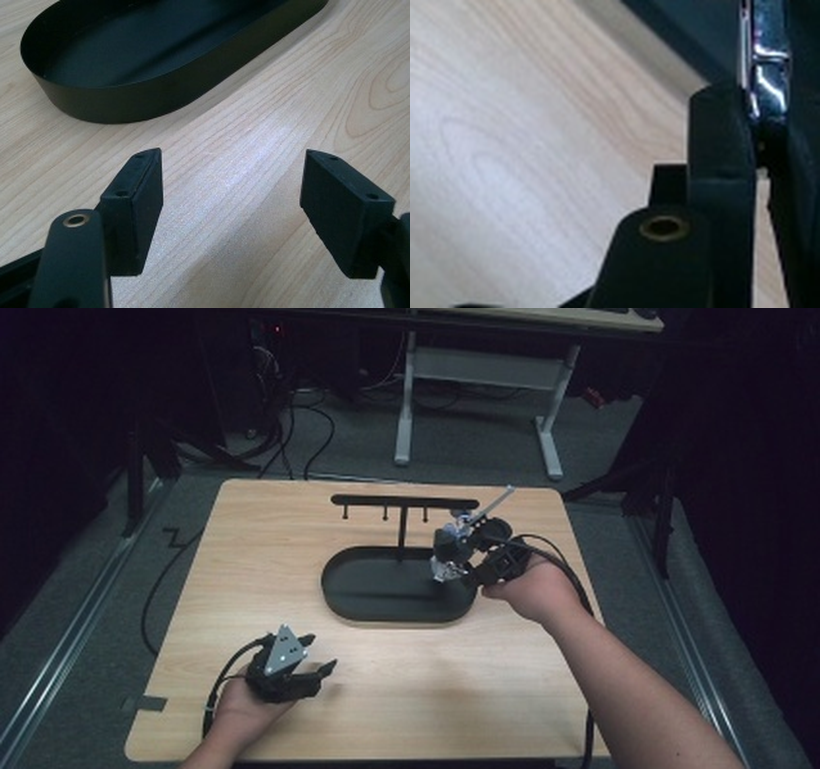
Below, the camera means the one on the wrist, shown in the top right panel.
[request] How far into the scene is point (x=660, y=240), counting from the camera?
[reply] 0.071m
[request] What's the distance from my viewpoint to point (x=475, y=198)?
[reply] 0.275m
[request] Order point (x=480, y=1) and point (x=702, y=187) by distance to the camera: which is closest?
[reply] point (x=702, y=187)
